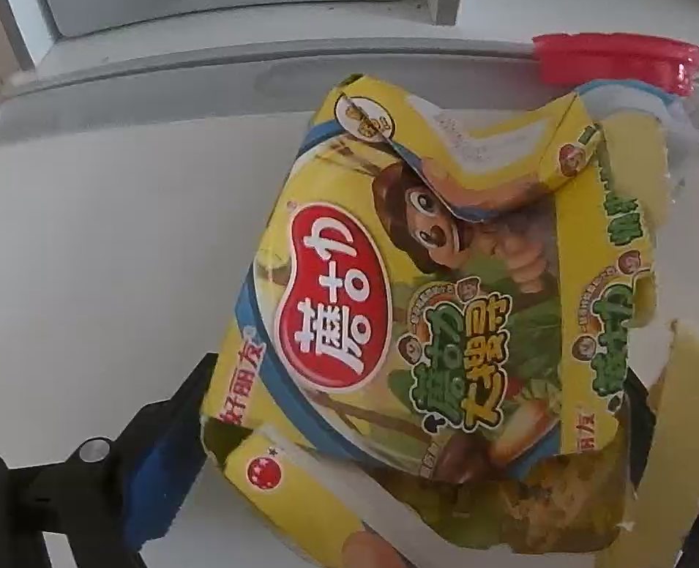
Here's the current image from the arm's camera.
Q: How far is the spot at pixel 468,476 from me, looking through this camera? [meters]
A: The camera is 0.077 meters from the spot at pixel 468,476.
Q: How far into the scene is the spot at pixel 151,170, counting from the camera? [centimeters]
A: I'd estimate 16.4 centimeters.
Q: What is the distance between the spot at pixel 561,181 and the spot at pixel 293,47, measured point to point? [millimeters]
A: Just about 160 millimeters.
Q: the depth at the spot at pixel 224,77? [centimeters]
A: 19.0 centimeters from the camera.
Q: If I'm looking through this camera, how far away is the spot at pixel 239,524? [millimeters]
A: Its depth is about 107 millimeters.
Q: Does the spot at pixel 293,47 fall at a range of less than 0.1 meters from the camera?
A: no
